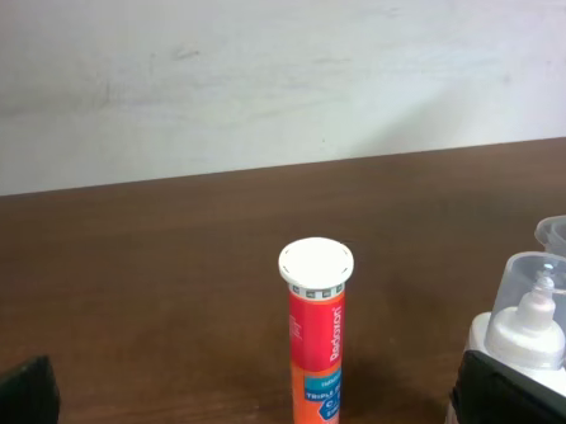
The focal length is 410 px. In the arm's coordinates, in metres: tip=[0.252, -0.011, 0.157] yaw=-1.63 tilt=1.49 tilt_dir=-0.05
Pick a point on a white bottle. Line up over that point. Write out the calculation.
White bottle: at (522, 334)
Where the gripper would land: below the image
Error right in the image ≈ 0.115 m
Error up in the image ≈ 0.071 m
Image right, in the arm's axes = (cos(yaw), sin(yaw)) = (cos(-1.63), sin(-1.63)) = (-0.059, -0.998)
Image up, in the arm's axes = (-sin(yaw), cos(yaw)) = (0.998, -0.059)
Move = error right × image right + error up × image up = 0.115 × (-0.059, -0.998) + 0.071 × (0.998, -0.059) = (0.064, -0.119) m
New position = tip + move = (0.252, -0.011) + (0.064, -0.119) = (0.316, -0.130) m
Length of the move = √(0.064² + (-0.119)²) = 0.135 m
Lined up to begin with (within 0.02 m)? 0.135 ≥ 0.02, so no
